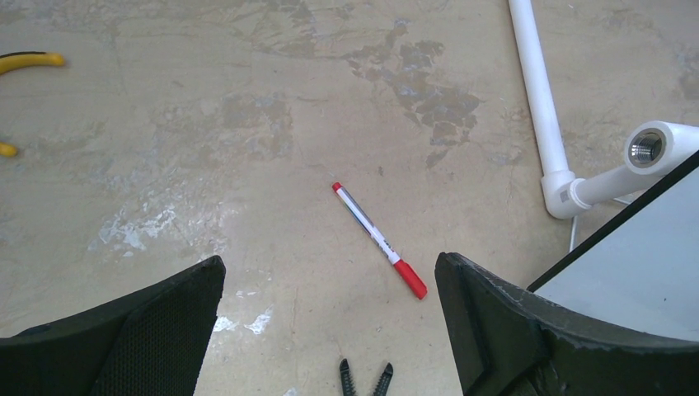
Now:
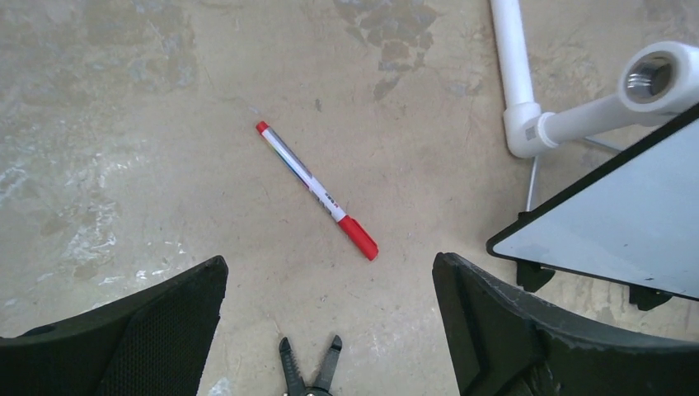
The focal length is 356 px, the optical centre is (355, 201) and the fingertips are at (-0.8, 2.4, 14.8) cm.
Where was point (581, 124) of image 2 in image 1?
[607, 188]
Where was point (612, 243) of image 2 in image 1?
[649, 297]
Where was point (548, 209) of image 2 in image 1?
[575, 257]
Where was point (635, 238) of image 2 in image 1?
[669, 293]
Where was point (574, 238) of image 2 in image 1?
[607, 289]
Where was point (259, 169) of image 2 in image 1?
[332, 219]
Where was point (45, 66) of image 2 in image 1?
[195, 142]
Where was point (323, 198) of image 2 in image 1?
[382, 244]
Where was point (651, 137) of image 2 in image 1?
[649, 193]
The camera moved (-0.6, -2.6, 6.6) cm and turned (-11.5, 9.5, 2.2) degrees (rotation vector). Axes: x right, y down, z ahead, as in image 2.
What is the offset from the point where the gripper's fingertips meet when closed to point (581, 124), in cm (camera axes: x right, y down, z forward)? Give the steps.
Match in image 1: (607, 188)
Lens distortion: small
With the camera's turn undone = (607, 188) rotated by (11.5, -9.5, -2.2) degrees = (531, 111)
Disparity in x = 531 - 581 = -50 px
Pixels from centre = 531 - 355 = 176 px
Depth = (focal length * move right - pixels from centre * move ahead) / disparity = (356 * (-0.6) - 176 * 6.6) / (-50) = (-213.6 - 1161.6) / (-50) = -1375.2 / (-50) = 27.5 cm
Right of the camera ≈ 17.8 cm
Down from the camera ≈ -5.9 cm
Offset = (right, down, depth) - fingertips = (17.8, -5.9, 27.5) - (-0.8, 2.4, 14.8) = (18.6, -8.3, 12.7) cm
Would closing now pinch that exact spot? no
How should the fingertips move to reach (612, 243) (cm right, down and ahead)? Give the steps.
Match in image 1: (649, 297)
Lens distortion: small
With the camera's turn undone = (649, 297) rotated by (11.5, -9.5, -2.2) degrees = (556, 208)
Disparity in x = 556 - 612 = -56 px
Pixels from centre = 556 - 355 = 201 px
Depth = (focal length * move right - pixels from centre * move ahead) / disparity = (356 * (-0.6) - 201 * 6.6) / (-56) = (-213.6 - 1326.6) / (-56) = -1540.2 / (-56) = 27.5 cm
Right of the camera ≈ 20.2 cm
Down from the camera ≈ 3.3 cm
Offset = (right, down, depth) - fingertips = (20.2, 3.3, 27.5) - (-0.8, 2.4, 14.8) = (21.0, 0.9, 12.7) cm
Would closing now pinch that exact spot? no
